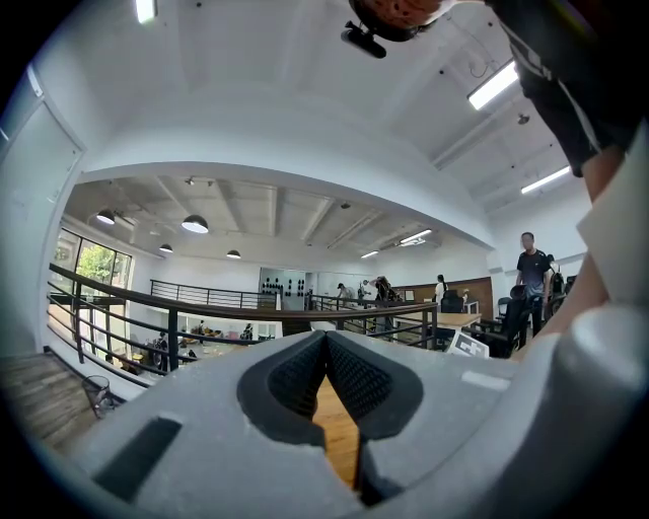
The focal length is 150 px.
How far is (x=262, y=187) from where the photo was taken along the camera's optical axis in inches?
143.34

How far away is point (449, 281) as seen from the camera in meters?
4.391

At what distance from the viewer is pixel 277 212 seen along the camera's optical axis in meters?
4.904

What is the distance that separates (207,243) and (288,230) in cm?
368.2

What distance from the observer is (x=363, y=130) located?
6.077 ft

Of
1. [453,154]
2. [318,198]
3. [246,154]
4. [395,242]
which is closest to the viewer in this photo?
[246,154]

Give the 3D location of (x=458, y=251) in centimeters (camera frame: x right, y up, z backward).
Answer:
(456.8, 16.2, -425.5)

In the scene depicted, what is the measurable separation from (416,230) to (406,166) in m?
3.802

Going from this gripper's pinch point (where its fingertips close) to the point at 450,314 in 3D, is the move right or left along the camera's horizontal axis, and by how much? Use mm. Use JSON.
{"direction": "right", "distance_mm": 2026}

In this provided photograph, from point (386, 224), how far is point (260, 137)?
4.781 meters

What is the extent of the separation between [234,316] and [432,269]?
20.341ft

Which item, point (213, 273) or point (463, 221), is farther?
point (213, 273)

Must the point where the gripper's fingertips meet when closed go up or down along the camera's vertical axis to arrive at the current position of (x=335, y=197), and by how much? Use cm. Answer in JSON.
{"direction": "up", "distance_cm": 70.2}

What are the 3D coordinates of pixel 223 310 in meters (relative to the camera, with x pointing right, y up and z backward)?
(-0.710, -0.380, -0.926)

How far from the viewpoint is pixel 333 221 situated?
5.263 meters

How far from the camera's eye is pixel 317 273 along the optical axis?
23.869ft

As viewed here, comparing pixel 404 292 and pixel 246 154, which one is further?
pixel 404 292

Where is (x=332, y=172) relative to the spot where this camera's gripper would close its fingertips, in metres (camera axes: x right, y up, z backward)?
(0.063, 0.896, -1.313)

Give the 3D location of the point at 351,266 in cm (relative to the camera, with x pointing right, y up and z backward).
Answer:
(124.9, -44.9, -718.3)

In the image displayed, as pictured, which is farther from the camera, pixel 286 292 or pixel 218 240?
pixel 286 292

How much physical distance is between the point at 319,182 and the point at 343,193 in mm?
280

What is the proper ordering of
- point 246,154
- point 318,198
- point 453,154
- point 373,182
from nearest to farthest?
point 246,154
point 373,182
point 453,154
point 318,198

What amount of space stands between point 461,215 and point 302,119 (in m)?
3.142

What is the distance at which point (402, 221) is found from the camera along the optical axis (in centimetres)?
484.4

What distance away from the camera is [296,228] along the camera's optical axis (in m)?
5.998

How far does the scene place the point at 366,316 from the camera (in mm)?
1272

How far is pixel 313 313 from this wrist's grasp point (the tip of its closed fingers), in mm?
1110
